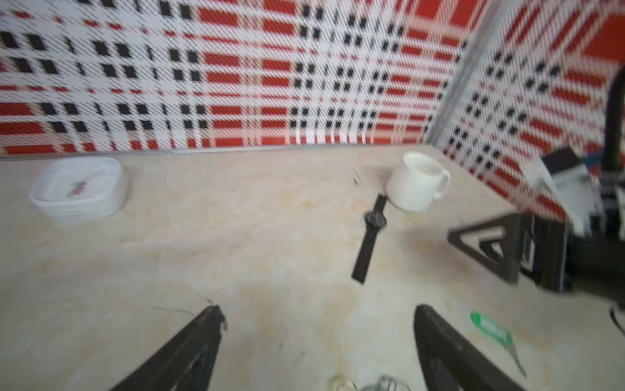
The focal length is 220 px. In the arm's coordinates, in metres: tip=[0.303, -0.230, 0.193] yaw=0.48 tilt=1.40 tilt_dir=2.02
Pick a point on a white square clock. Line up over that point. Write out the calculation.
White square clock: pixel (77, 189)
Spot straight below the gripper: below the image
Gap right in the image ≈ -0.321 m
Gap up in the image ≈ 0.215 m
Image right, in the arm's axes = (cos(yaw), sin(yaw)) = (cos(0.48), sin(0.48)) = (0.887, 0.462)
Image up, in the arm's axes = (-sin(yaw), cos(yaw)) = (-0.462, 0.887)
Move = gap right · image right + gap up · image up = -0.321 · (0.887, 0.462) + 0.215 · (-0.462, 0.887) = (-0.384, 0.042) m
New position = tip + move = (0.303, -0.230) + (-0.384, 0.042) = (-0.081, -0.188) m
Length of the move = √((-0.384)² + 0.042²) = 0.386 m
Already lined up (within 0.02 m)? 0.386 ≥ 0.02, so no
